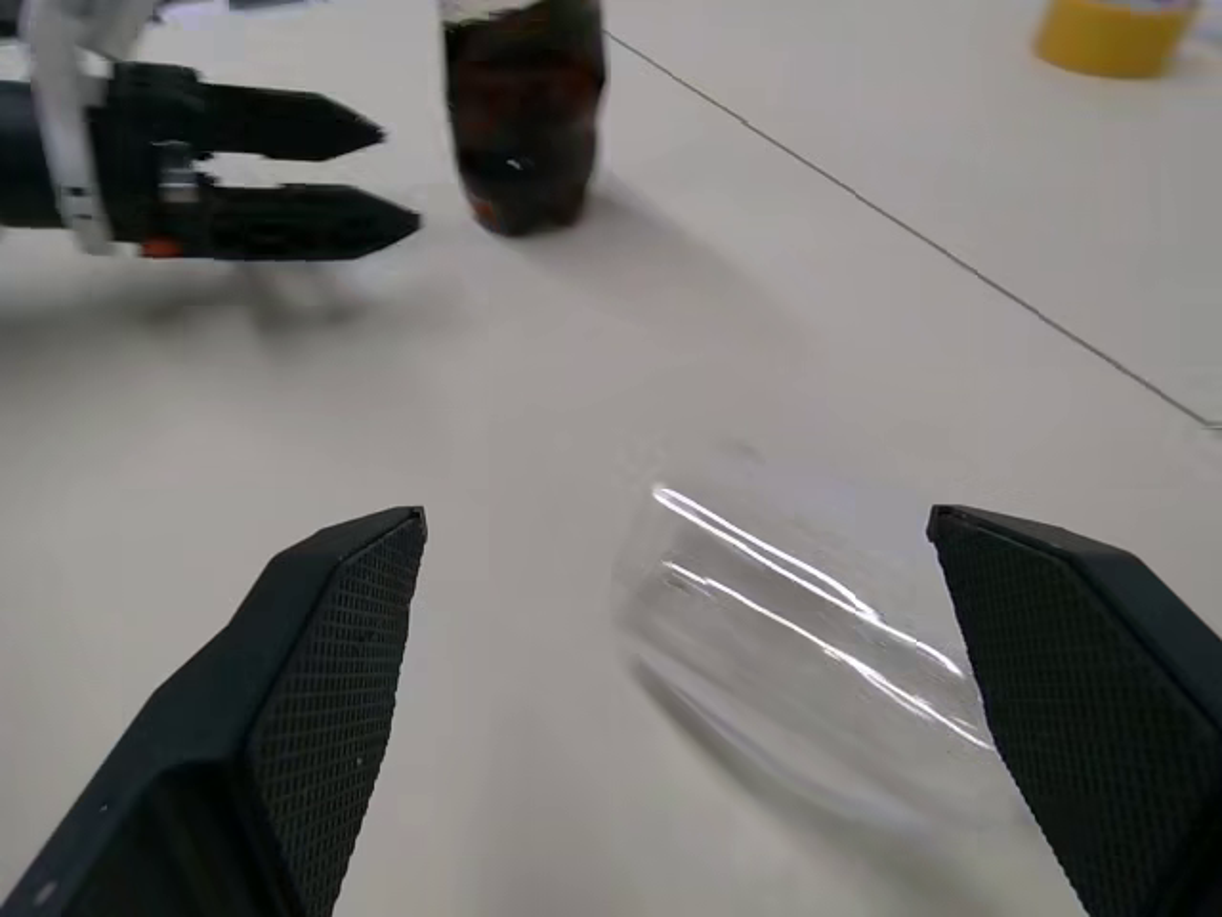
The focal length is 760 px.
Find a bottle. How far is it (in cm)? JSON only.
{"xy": [524, 58], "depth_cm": 29.3}
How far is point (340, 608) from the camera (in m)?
0.073
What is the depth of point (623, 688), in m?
0.204
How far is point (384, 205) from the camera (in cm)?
29.0
